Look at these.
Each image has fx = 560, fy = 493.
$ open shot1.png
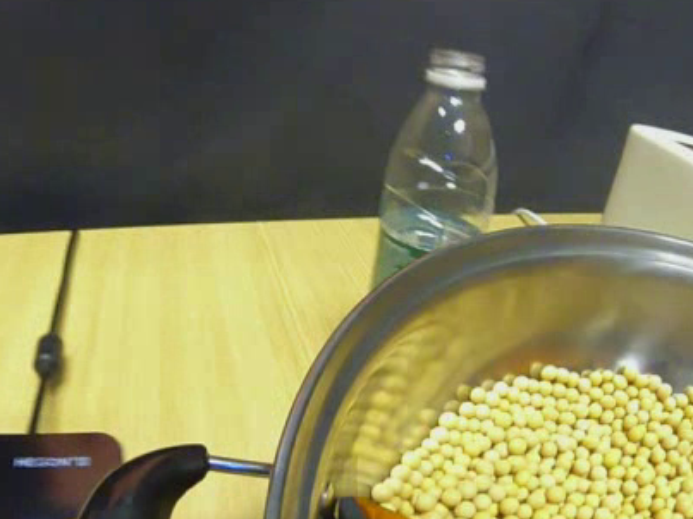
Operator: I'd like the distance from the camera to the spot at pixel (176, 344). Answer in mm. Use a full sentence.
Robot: The distance between the lens and the spot at pixel (176, 344) is 350 millimetres.
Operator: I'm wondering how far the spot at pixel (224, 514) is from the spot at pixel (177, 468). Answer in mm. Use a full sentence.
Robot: The spot at pixel (224, 514) lies at a distance from the spot at pixel (177, 468) of about 144 millimetres.
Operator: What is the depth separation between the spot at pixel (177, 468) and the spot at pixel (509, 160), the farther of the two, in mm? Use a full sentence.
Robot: Behind the spot at pixel (177, 468), at a greater camera distance, sits the spot at pixel (509, 160), by 545 millimetres.
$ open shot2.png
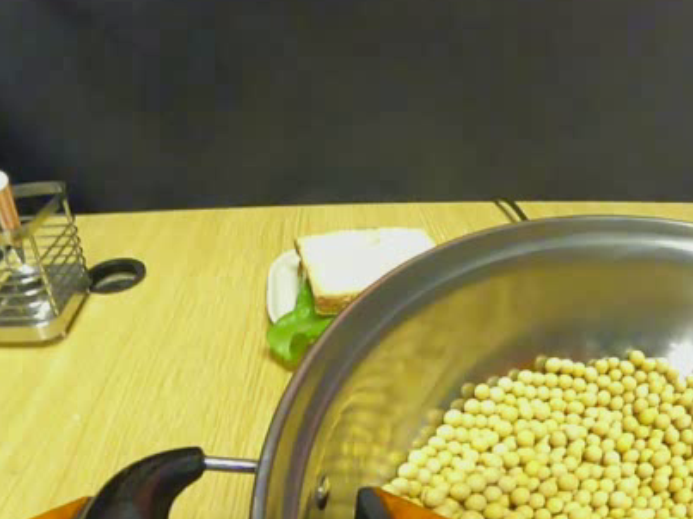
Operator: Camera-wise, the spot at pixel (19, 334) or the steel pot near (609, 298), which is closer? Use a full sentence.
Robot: Of the two, the spot at pixel (19, 334) and the steel pot near (609, 298), the one nearest the camera is the steel pot near (609, 298).
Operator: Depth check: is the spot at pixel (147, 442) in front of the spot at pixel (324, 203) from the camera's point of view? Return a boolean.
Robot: true
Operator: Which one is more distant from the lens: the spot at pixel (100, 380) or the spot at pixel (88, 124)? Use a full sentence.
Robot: Ranking the spot at pixel (100, 380) and the spot at pixel (88, 124) by depth, the farther comes out as the spot at pixel (88, 124).
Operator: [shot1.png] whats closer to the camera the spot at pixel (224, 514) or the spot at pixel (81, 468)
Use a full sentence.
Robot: Comparing the spot at pixel (224, 514) with the spot at pixel (81, 468), the nearer to the camera is the spot at pixel (81, 468).
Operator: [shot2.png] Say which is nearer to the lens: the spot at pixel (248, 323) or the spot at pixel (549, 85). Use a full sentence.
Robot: For the spot at pixel (248, 323) versus the spot at pixel (549, 85), closer to the camera is the spot at pixel (248, 323).
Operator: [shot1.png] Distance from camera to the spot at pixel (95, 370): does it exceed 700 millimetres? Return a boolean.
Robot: false
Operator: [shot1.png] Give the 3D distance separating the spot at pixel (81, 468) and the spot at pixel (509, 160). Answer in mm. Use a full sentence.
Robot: The actual distance between the spot at pixel (81, 468) and the spot at pixel (509, 160) is close to 613 millimetres.
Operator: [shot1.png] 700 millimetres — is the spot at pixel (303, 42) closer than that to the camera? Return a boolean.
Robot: true
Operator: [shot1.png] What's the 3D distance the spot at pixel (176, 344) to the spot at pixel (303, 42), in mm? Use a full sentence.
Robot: The real-world distance between the spot at pixel (176, 344) and the spot at pixel (303, 42) is approximately 348 millimetres.
